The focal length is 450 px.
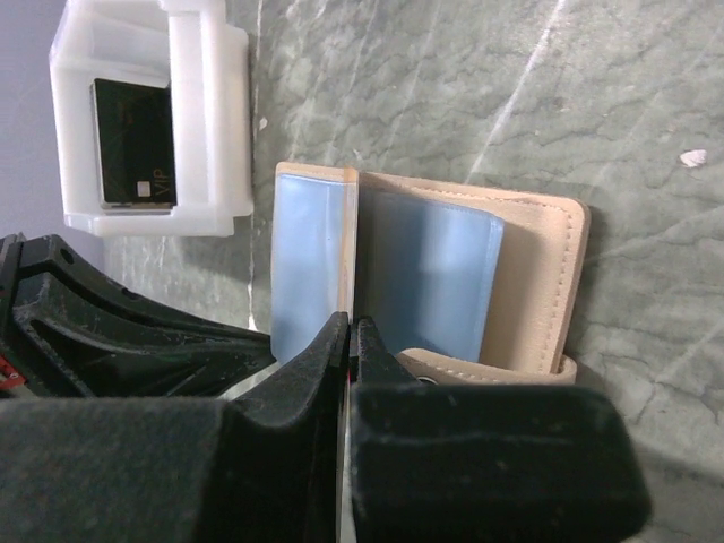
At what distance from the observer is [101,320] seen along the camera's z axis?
17.5 centimetres

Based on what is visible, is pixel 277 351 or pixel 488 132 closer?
pixel 488 132

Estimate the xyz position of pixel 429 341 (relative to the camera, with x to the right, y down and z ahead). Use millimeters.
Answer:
(19, 24, 147)

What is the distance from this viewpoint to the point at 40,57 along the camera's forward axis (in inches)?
22.91

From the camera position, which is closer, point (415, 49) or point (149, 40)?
point (415, 49)

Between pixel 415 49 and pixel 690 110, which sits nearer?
pixel 690 110

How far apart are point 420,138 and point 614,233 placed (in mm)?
73

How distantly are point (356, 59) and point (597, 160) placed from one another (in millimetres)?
107

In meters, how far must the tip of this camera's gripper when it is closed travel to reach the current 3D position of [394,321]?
0.017

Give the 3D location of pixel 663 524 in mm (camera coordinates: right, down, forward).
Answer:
(70, 61, 106)

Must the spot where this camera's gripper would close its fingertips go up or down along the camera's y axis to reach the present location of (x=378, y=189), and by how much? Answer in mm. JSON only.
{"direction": "up", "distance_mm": 45}

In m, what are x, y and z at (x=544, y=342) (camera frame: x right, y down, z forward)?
(0.046, 0.020, 0.118)

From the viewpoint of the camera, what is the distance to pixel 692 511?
0.331 ft

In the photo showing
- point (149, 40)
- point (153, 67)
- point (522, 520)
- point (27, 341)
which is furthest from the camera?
point (153, 67)

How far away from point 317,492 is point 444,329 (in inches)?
3.41

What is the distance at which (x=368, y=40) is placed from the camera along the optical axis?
17.0 centimetres

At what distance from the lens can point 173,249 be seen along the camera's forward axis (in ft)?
1.268

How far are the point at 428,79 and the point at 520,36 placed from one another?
35 millimetres

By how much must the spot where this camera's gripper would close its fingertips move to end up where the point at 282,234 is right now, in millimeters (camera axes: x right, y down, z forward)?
(-39, -33, 61)

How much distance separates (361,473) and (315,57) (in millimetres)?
202

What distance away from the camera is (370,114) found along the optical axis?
174 mm

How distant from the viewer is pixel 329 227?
0.601ft

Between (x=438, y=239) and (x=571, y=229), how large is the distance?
0.135ft

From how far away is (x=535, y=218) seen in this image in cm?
11.7

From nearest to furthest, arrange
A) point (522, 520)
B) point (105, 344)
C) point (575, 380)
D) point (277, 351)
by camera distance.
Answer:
point (522, 520) → point (575, 380) → point (105, 344) → point (277, 351)

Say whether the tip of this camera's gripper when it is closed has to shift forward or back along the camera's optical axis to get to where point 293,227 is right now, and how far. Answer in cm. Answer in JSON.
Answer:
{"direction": "forward", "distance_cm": 5.3}

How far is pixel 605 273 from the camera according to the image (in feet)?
0.364
